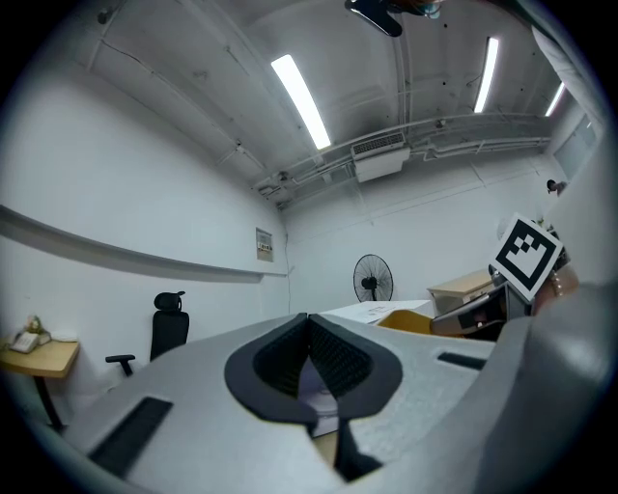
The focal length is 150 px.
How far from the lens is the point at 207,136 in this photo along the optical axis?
1.446 m

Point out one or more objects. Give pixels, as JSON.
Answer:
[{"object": "container", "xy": [409, 320]}]

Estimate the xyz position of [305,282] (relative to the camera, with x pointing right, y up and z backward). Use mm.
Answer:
(-46, -754, -2776)

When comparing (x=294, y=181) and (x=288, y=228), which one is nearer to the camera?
(x=294, y=181)

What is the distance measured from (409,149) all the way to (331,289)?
2793 millimetres

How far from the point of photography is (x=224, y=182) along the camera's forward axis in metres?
1.866

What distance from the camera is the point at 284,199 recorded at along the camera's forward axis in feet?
10.110

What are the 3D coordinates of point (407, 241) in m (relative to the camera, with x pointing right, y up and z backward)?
(1.740, 0.035, -2.240)

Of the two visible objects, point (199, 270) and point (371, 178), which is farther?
point (371, 178)

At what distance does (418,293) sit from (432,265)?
528mm

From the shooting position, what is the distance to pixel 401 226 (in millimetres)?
2329

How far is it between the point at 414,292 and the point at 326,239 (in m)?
1.841

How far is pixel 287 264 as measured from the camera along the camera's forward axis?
9.876ft

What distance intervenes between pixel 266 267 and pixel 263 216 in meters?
0.961

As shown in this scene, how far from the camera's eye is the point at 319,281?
2683 millimetres

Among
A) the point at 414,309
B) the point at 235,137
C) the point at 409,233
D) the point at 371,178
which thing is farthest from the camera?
the point at 371,178

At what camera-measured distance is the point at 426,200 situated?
2.206 meters

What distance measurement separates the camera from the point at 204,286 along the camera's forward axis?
1.408 meters
